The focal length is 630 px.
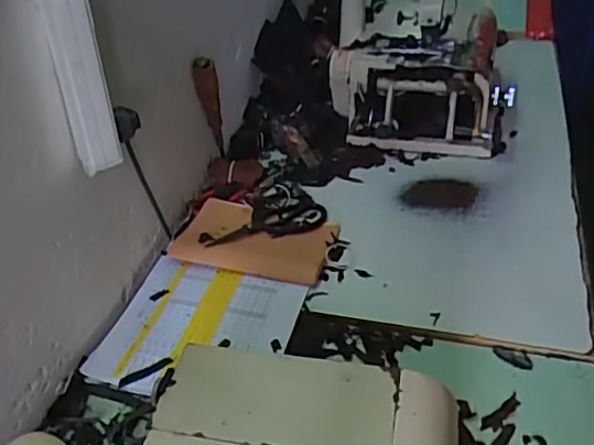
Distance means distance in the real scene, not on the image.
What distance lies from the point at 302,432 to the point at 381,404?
0.062 m

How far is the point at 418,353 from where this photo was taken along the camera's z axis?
2.294 ft

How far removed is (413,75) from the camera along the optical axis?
3.343 ft

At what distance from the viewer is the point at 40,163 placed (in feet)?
1.971

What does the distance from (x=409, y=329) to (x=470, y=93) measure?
449 millimetres

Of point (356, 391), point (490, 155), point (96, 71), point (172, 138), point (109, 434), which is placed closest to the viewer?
point (356, 391)

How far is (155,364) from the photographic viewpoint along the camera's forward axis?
2.293 feet

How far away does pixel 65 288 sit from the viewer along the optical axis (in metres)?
0.679

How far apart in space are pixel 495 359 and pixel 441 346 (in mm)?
57

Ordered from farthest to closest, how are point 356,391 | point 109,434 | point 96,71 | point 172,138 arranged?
point 172,138
point 109,434
point 96,71
point 356,391

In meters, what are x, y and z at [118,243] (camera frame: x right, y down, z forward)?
(-0.223, 0.027, 0.774)

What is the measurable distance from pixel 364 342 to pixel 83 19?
0.446 m

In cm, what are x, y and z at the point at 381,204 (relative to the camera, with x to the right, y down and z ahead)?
(12.9, -2.8, 96.4)

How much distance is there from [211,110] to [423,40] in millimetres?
358

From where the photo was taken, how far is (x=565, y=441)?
1.979 feet

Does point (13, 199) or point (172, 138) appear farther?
point (172, 138)

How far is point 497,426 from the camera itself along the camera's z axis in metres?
0.615

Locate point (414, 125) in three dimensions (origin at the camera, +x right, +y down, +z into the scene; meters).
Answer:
(0.197, -0.163, 1.063)

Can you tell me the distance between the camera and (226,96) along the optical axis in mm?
1232

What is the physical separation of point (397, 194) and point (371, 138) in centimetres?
12.8

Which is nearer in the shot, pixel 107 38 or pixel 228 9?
pixel 107 38

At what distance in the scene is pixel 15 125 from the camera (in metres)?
0.565

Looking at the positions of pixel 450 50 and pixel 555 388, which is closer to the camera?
pixel 555 388
